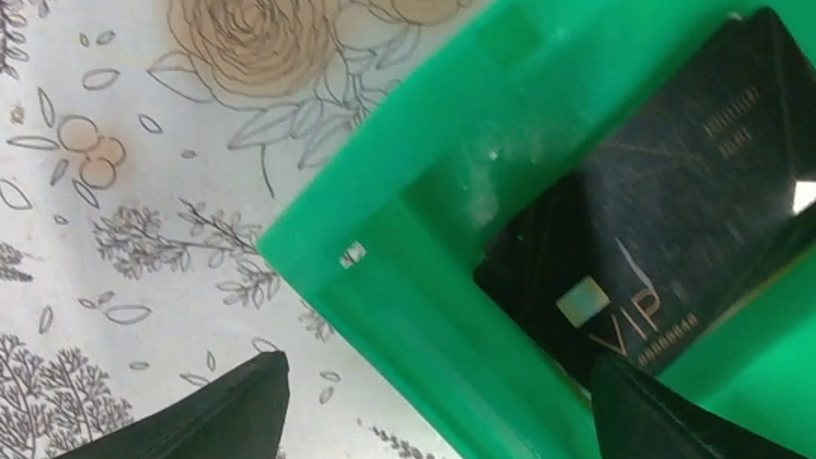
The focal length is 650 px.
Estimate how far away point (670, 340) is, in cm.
16.4
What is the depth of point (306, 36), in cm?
15.2
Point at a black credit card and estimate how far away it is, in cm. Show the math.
Position in the image: (732, 169)
Edge pixels: (612, 133), (755, 289)
Apparent size = √((755 - 612)² + (289 - 133)²) = 212 px
Physical size ≈ 5.4 cm
Depth = focal length × physical size / apparent size = 650 × 5.4 / 212 = 16.6 cm
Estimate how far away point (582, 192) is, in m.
0.157
